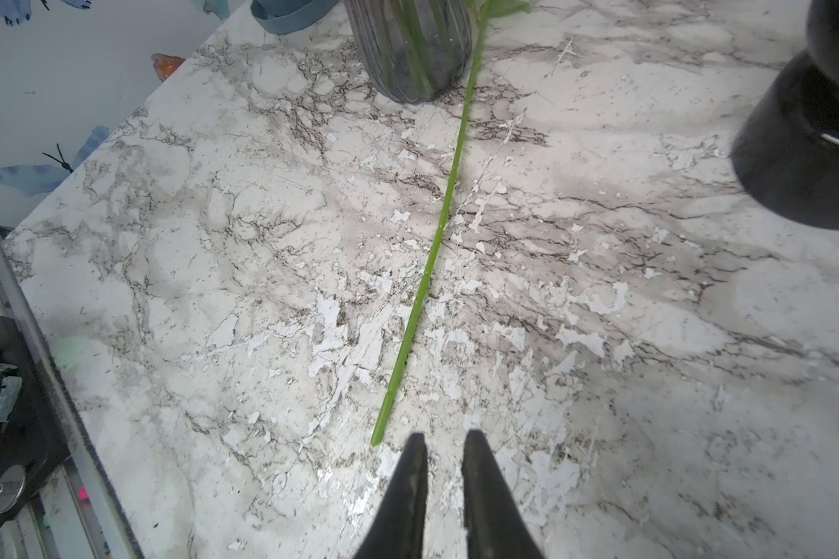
Query: Which way do you tap the black vase located at (816, 146), right or left in this view, to open the gap between it and the loose stem located at (441, 226)? Return JSON.
Result: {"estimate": "right"}
Query: If the camera image is displayed rotated a half-turn, which side, right or left, would the black vase located at (816, 146) be on relative to the loose stem located at (441, 226)? Return JSON.
Result: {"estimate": "left"}
